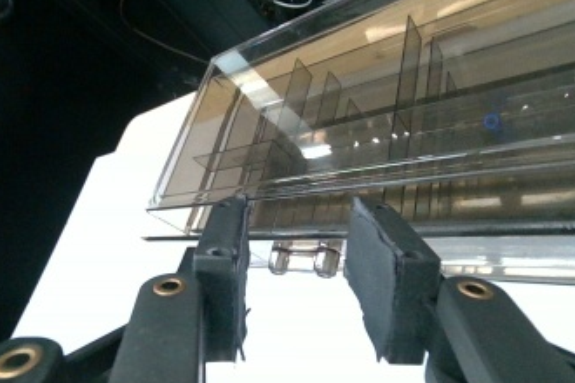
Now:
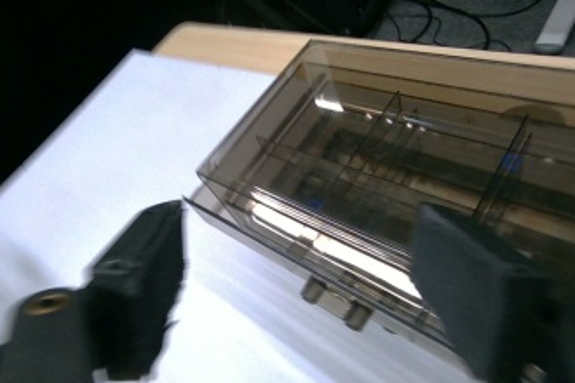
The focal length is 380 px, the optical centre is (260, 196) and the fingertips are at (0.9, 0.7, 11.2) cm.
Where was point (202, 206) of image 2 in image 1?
[162, 236]
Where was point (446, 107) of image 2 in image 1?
[352, 53]
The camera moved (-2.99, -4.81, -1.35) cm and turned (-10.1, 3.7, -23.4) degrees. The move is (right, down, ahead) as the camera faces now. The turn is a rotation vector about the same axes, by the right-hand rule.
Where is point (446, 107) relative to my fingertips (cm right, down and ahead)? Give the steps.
Match in image 1: (352, 53)
Lens distortion: small
Corrected for the turn = (352, 53) rotated by (10.1, -3.7, 23.4) degrees = (399, 24)
Shift in y = 24 − 107 = -83 px
Pixels from centre = 24 − 196 = -172 px
Depth = (focal length × move down − pixels from centre × move ahead) ÷ shift = (380 × (-4.81) − (-172) × (-1.35)) ÷ (-83) = (-1827.8 − 232.2) ÷ (-83) = -2060 ÷ (-83) = 24.8 cm
Right of the camera = (x − centre x) × depth ÷ focal length = (446 − 260) × 24.8 ÷ 380 = 12.1 cm
Down from the camera = (y − centre y) × depth ÷ focal length = (107 − 196) × 24.8 ÷ 380 = -5.8 cm
From the fingertips = (right, down, depth) − fingertips = (12.1, -5.8, 24.8) − (0.9, 0.7, 11.2) = (11.2, -6.5, 13.6) cm
Between the fingers? no
